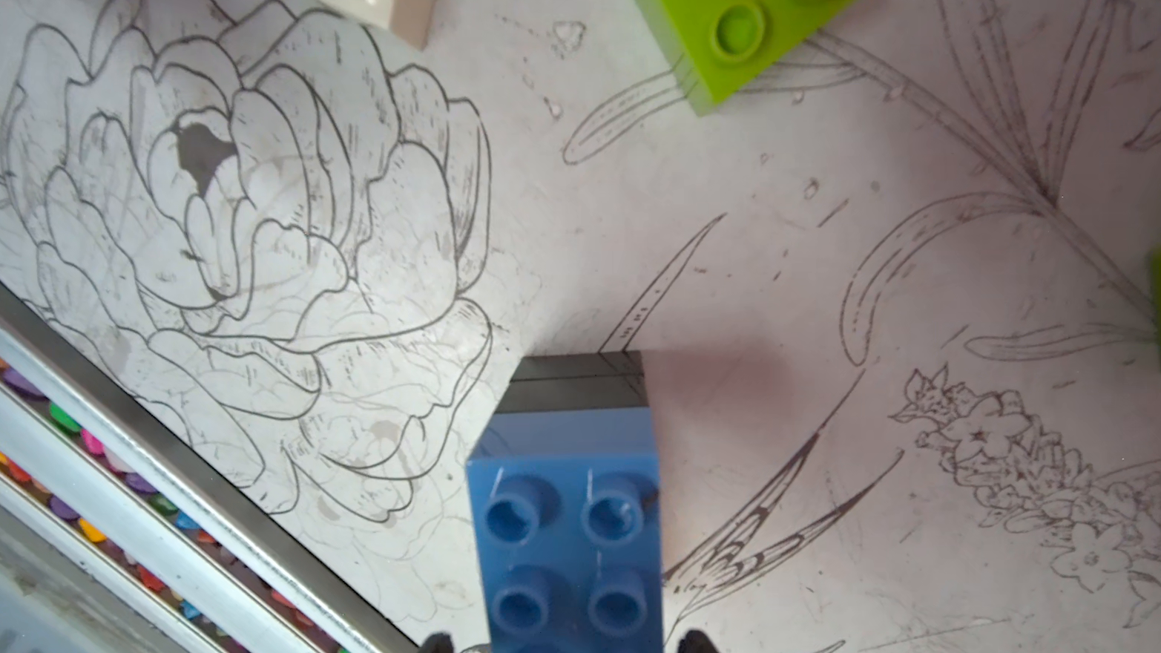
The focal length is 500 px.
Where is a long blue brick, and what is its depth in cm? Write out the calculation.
Pixel: (569, 557)
Edge pixels: (486, 603), (660, 594)
Size in pixels = sqrt((660 - 486)^2 + (603 - 594)^2) = 174 px
Physical size: about 2.9 cm
Distance = focal length * physical size / size in pixels = 500 * 2.9 / 174 = 8.3 cm
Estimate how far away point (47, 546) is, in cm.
17.1
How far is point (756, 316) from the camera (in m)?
0.13
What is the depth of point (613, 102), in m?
0.12
